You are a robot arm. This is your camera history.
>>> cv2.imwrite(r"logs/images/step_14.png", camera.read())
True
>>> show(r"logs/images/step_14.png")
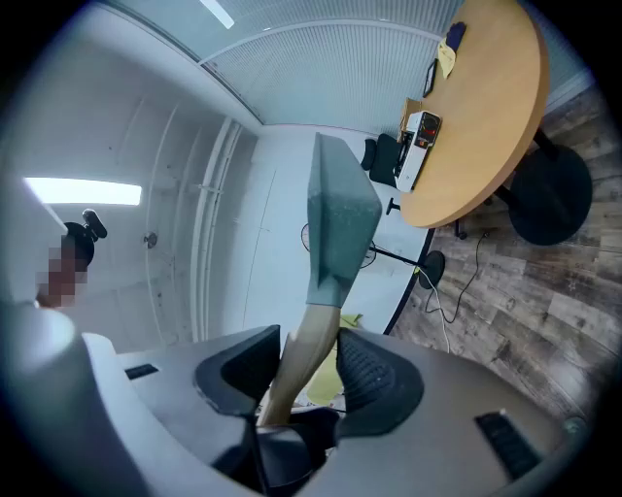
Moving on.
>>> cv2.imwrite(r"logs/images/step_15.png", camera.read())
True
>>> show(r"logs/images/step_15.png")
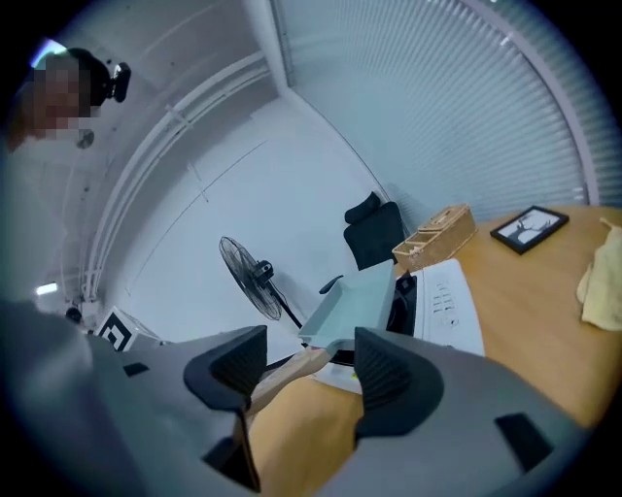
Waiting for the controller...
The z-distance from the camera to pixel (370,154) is 0.8 metres.
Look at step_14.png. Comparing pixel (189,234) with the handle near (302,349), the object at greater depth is pixel (189,234).
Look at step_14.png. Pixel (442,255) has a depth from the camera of 1.1 metres.
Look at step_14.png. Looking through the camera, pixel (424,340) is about 1.0 metres away.
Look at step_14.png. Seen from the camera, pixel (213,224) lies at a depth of 1.7 metres.
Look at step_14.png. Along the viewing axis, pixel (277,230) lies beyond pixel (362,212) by 1.7 metres.
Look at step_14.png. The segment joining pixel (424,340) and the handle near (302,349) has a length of 1.6 metres.
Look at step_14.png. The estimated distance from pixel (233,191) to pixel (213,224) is 0.5 metres.
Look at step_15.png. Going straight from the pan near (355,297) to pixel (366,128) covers 0.9 metres.
